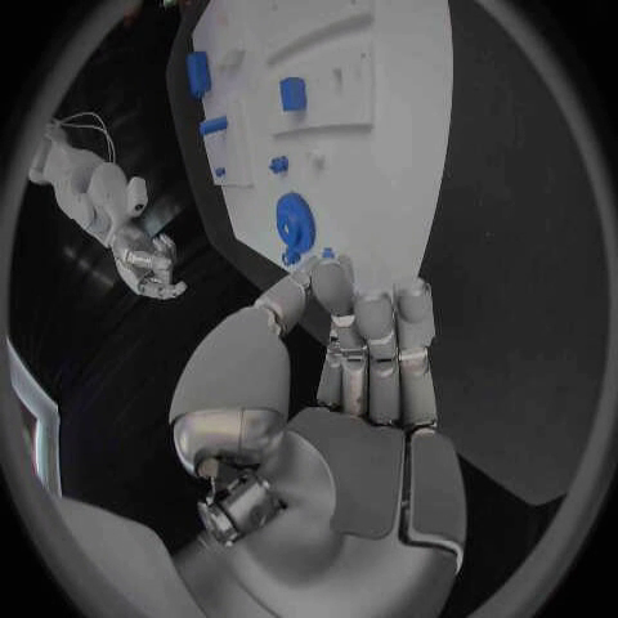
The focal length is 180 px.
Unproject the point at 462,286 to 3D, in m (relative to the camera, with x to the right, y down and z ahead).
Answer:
(0.122, -0.015, 0.110)

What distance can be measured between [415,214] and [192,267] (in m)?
1.426

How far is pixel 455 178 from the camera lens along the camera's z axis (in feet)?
0.261

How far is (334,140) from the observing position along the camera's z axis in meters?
0.120

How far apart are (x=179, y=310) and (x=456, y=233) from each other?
1.154 metres

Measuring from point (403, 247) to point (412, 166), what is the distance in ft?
0.174

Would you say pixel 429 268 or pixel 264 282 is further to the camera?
pixel 264 282

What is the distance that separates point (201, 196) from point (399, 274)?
0.611 meters

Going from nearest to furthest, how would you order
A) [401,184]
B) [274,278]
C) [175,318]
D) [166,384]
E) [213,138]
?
[401,184] → [213,138] → [274,278] → [166,384] → [175,318]

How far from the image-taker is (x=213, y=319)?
30.70 inches

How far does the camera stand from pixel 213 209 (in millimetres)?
436

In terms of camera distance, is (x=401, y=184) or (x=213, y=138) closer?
(x=401, y=184)

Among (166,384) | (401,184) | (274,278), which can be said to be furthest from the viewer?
(166,384)

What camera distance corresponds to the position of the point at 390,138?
0.091 m

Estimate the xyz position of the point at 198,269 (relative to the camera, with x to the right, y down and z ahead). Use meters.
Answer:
(-0.813, -0.227, 1.091)

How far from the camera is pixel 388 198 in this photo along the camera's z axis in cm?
11.8

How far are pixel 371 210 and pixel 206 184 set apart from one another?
0.472 metres

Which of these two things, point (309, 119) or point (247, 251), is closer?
point (309, 119)

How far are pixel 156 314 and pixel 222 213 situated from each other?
906 mm

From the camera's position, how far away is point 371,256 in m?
0.158

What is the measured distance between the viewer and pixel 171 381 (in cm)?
57.6

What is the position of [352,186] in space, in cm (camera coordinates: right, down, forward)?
(3.4, -8.4, 13.3)

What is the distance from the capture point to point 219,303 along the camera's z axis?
0.847 m
